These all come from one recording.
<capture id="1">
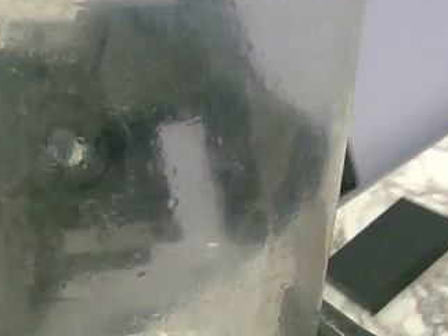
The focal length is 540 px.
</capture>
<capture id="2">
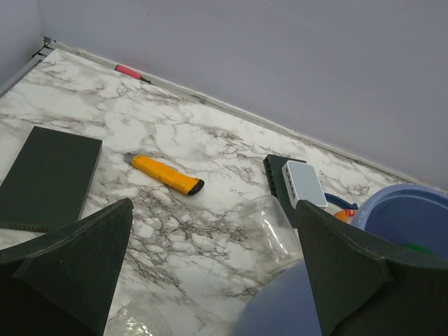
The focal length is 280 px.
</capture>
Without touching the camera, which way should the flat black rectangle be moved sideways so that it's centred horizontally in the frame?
right
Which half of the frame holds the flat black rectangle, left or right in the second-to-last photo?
right
